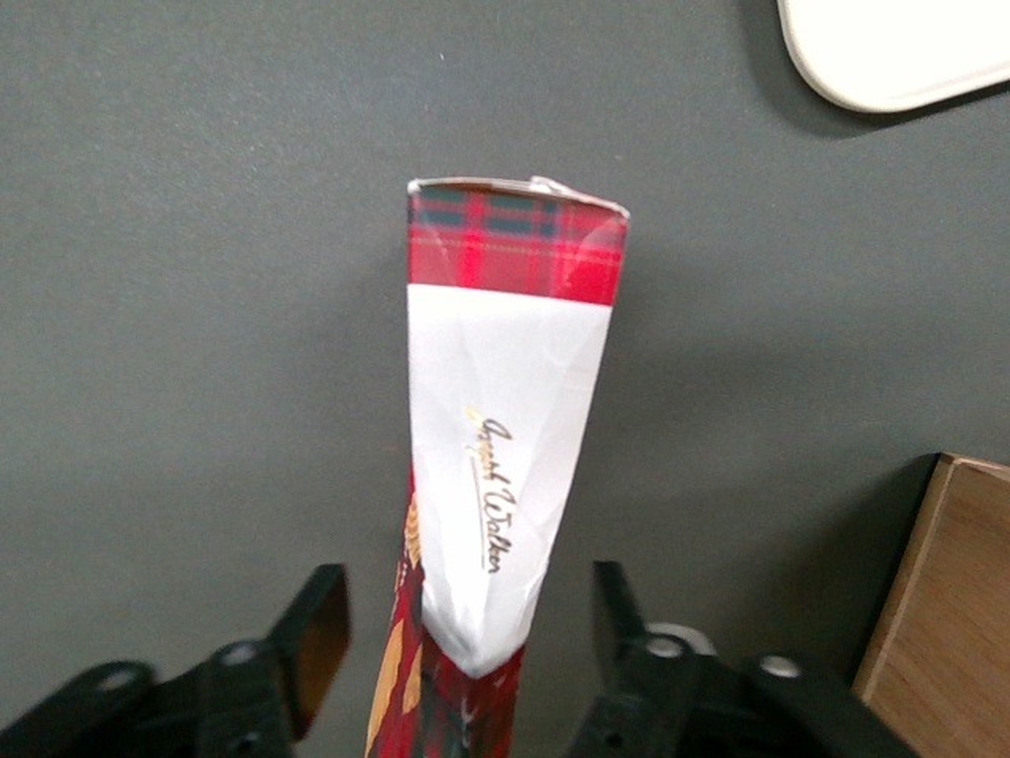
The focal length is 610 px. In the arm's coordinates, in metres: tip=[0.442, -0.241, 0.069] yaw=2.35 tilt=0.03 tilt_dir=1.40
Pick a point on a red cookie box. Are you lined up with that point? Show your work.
Red cookie box: pixel (502, 458)
Spot straight below the gripper: (464, 583)
Gap right in the picture ≈ 0.011 m
Gap up in the picture ≈ 0.048 m
Picture right, in the arm's axes = (cos(yaw), sin(yaw)) = (cos(2.35), sin(2.35)) = (-0.703, 0.711)
Picture up, in the arm's axes = (-sin(yaw), cos(yaw)) = (-0.711, -0.703)
Move = gap right · picture right + gap up · picture up = 0.011 · (-0.703, 0.711) + 0.048 · (-0.711, -0.703) = (-0.042, -0.026) m
Target = tip + move = (0.442, -0.241) + (-0.042, -0.026) = (0.400, -0.267) m
Distance to move = √((-0.042)² + (-0.026)²) = 0.049 m
Lined up (within 0.02 m)? 0.049 ≥ 0.02, so no
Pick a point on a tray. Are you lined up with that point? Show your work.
Tray: pixel (900, 51)
Spot straight below the gripper: (464, 583)
Gap right in the picture ≈ 0.138 m
Gap up in the picture ≈ 0.148 m
Picture right, in the arm's axes = (cos(yaw), sin(yaw)) = (cos(2.35), sin(2.35)) = (-0.703, 0.711)
Picture up, in the arm's axes = (-sin(yaw), cos(yaw)) = (-0.711, -0.703)
Move = gap right · picture right + gap up · picture up = 0.138 · (-0.703, 0.711) + 0.148 · (-0.711, -0.703) = (-0.202, -0.006) m
Target = tip + move = (0.442, -0.241) + (-0.202, -0.006) = (0.240, -0.247) m
Distance to move = √((-0.202)² + (-0.006)²) = 0.202 m
Lined up (within 0.02 m)? 0.202 ≥ 0.02, so no
